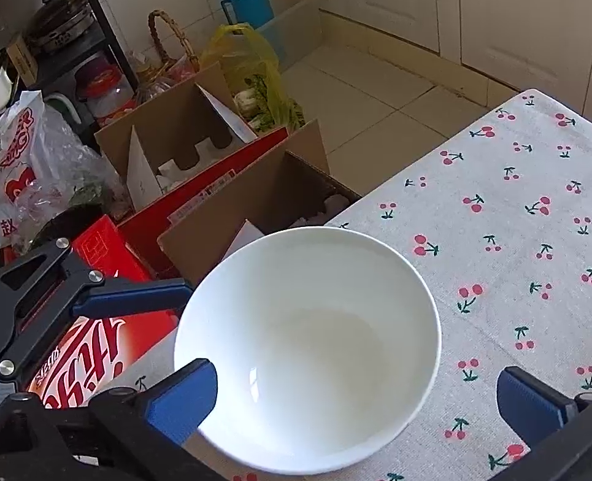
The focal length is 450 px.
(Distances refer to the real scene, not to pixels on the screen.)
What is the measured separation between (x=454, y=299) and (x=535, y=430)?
0.133 meters

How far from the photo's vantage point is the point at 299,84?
1414mm

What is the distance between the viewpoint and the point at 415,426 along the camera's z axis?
19.6 centimetres

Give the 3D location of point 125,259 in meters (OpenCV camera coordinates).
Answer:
(-0.203, 0.021, 0.517)

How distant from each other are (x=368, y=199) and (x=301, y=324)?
104 millimetres

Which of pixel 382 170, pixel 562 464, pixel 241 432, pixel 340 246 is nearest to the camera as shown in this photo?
pixel 562 464

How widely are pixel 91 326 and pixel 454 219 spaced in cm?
39.4

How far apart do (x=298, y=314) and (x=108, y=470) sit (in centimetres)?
16.5

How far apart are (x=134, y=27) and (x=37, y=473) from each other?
1615 mm

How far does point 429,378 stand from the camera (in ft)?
0.514

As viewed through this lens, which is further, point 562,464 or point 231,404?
point 231,404

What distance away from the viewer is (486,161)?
282 millimetres

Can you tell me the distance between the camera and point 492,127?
0.983ft

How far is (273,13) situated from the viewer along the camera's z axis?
1.445 m

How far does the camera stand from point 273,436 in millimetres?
182

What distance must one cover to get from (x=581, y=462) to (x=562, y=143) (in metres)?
0.275

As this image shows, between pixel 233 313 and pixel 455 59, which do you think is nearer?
pixel 233 313

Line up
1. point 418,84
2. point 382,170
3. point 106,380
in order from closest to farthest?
point 106,380
point 382,170
point 418,84

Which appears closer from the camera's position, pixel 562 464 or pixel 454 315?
pixel 562 464

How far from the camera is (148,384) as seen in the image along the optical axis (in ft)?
0.794

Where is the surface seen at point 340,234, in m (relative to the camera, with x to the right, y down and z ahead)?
(0.020, -0.003, 0.206)

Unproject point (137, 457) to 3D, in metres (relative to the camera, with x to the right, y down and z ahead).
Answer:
(-0.027, 0.035, 0.066)

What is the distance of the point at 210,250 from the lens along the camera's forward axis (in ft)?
2.252
